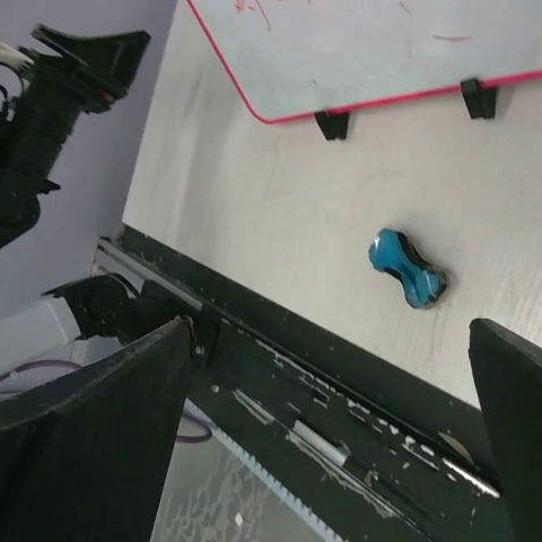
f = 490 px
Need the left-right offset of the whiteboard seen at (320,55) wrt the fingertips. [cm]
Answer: Probably 1.0 centimeters to the left.
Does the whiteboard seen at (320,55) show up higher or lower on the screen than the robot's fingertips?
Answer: In the image, the whiteboard seen at (320,55) appears higher than the robot's fingertips.
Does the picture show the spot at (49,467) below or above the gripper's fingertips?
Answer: In the picture, the spot at (49,467) is below the gripper's fingertips.
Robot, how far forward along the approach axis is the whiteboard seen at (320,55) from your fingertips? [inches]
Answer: Approx. 13.4 inches.
